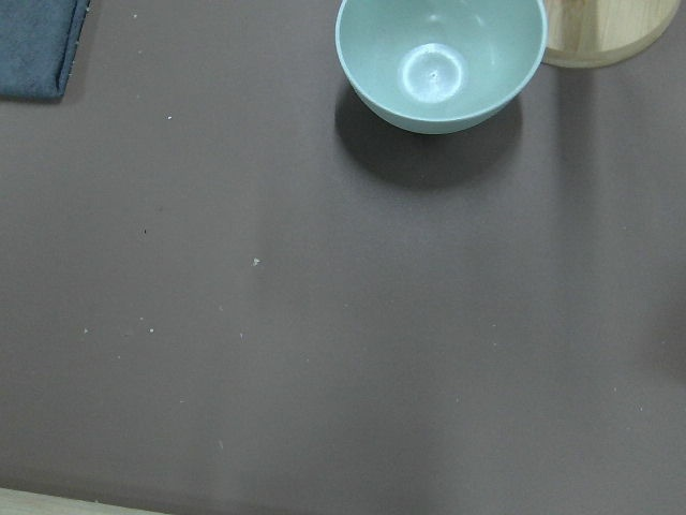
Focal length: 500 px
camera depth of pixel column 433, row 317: 336 mm
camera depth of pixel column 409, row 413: 324 mm
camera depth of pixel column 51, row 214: 382 mm
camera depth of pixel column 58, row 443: 343 mm
